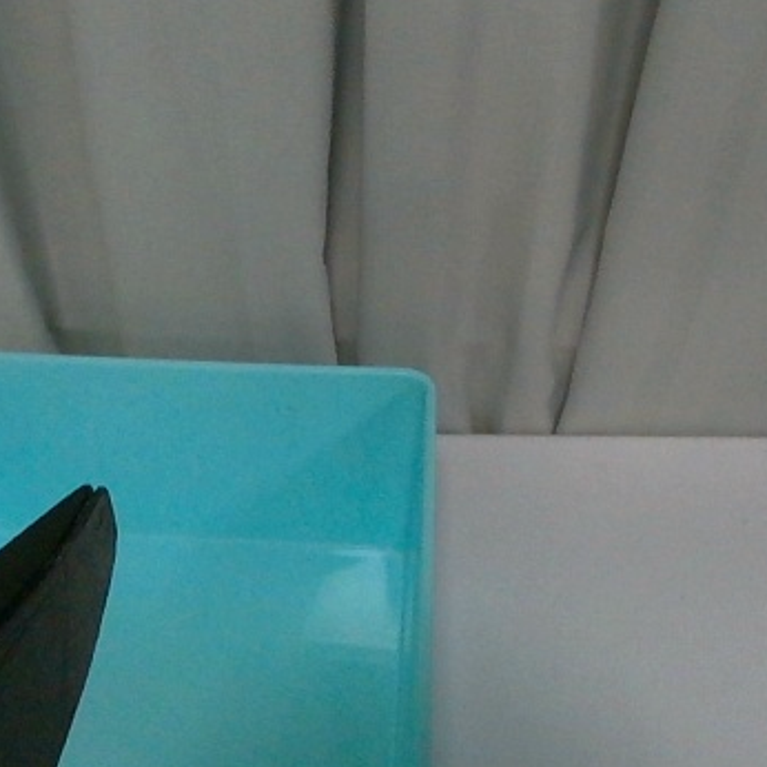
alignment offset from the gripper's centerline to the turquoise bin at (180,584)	Left: 10 centimeters / down: 25 centimeters
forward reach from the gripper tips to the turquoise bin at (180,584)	22 centimeters
